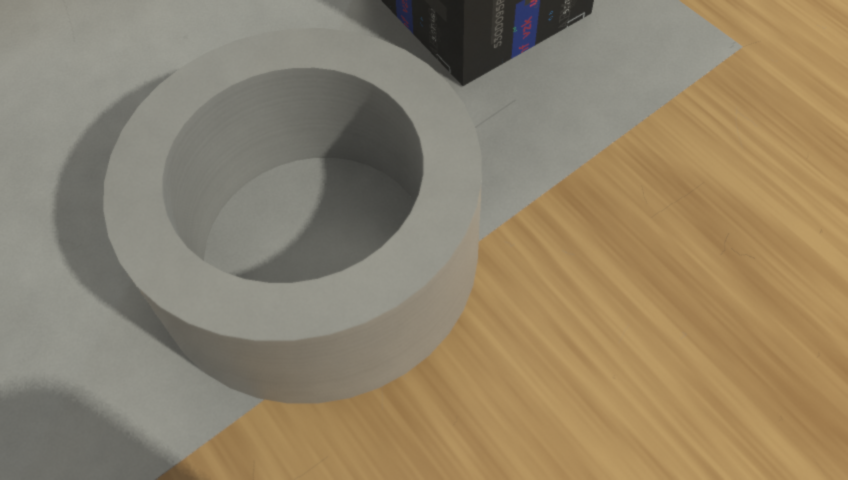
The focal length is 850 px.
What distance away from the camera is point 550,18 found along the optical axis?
0.32 m

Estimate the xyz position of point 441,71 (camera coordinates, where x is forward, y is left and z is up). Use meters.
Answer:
(0.327, -0.007, 0.065)

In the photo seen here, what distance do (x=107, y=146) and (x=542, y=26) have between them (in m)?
0.17

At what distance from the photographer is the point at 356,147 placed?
0.30 meters

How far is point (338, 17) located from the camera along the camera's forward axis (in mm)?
343

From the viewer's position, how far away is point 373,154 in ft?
0.97

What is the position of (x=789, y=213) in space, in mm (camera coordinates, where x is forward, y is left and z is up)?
(291, -125, 9)

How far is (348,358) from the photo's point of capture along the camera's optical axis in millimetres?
237

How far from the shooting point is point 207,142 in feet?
0.89

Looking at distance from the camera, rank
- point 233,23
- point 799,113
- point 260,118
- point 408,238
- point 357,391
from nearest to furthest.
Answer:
point 408,238 → point 357,391 → point 260,118 → point 799,113 → point 233,23

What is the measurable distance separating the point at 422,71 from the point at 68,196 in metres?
0.14

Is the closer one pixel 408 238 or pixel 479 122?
pixel 408 238

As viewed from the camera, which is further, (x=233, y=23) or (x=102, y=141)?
(x=233, y=23)

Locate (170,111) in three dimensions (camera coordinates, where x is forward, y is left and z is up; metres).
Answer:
(0.259, 0.077, 0.039)

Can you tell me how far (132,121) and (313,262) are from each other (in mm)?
73

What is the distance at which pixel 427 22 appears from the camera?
318 mm

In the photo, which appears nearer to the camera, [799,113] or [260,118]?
[260,118]

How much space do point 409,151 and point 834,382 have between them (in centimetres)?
14.9

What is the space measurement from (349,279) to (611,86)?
0.15m

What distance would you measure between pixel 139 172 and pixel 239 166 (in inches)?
1.96

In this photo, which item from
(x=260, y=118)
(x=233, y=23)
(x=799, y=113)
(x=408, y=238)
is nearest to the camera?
(x=408, y=238)

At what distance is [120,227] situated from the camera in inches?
9.39

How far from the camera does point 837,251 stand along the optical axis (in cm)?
28.3
